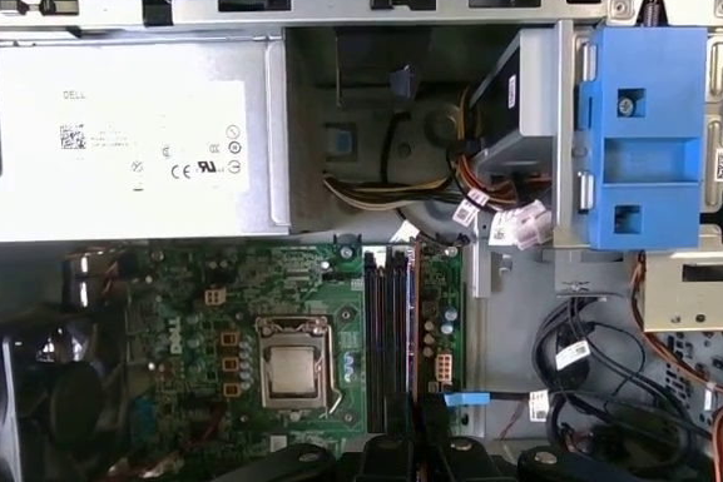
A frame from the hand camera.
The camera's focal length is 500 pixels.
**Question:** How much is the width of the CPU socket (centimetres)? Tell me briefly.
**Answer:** Around 5.0 cm across.

